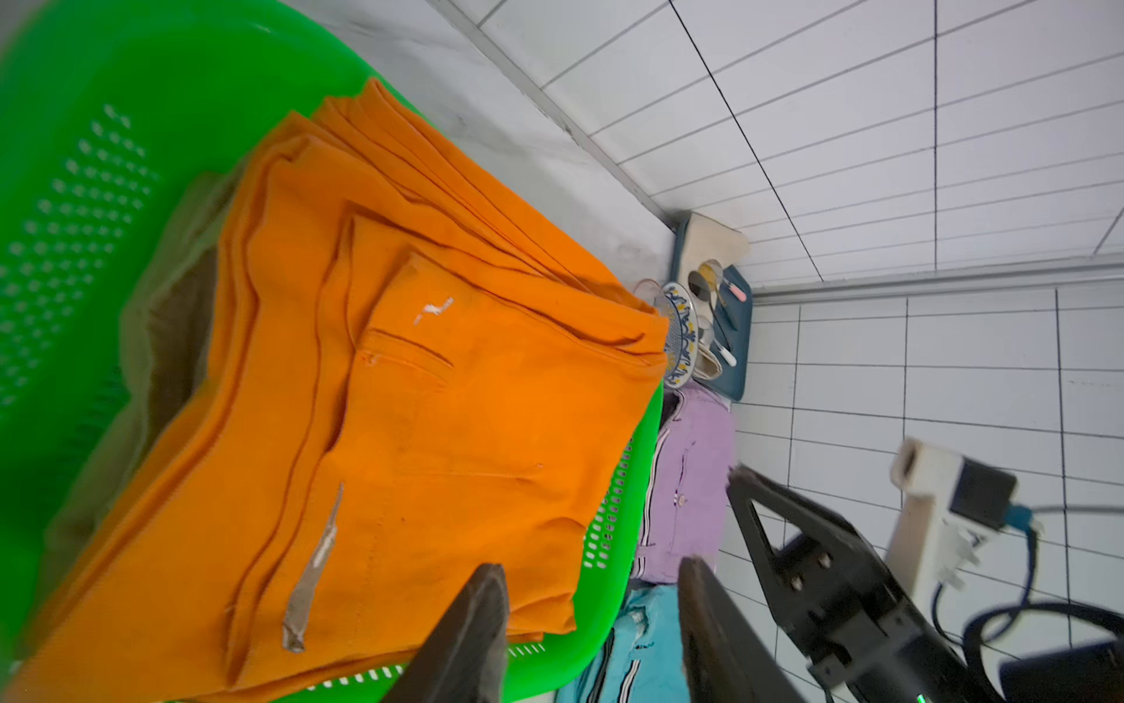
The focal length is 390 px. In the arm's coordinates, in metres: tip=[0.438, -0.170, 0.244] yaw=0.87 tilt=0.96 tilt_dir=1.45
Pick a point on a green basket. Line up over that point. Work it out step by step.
Green basket: pixel (142, 89)
Going straight down, the gripper lands at: (340, 464)
Offset right in the image ≈ -0.062 m
Offset up in the image ≈ 0.145 m
Image right, in the arm's axes = (cos(yaw), sin(yaw)) = (cos(0.87), sin(0.87)) = (0.645, 0.764)
Image up, in the arm's axes = (-sin(yaw), cos(yaw)) = (-0.764, 0.645)
Move = offset right * image right + offset up * image up = -0.062 * (0.645, 0.764) + 0.145 * (-0.764, 0.645) = (-0.151, 0.046) m
New position = tip + move = (0.438, -0.170) + (-0.151, 0.046) = (0.287, -0.124) m
Distance to move = sqrt((-0.151)^2 + 0.046^2) = 0.158 m
Lined up already (within 0.02 m)? 0.158 >= 0.02, so no
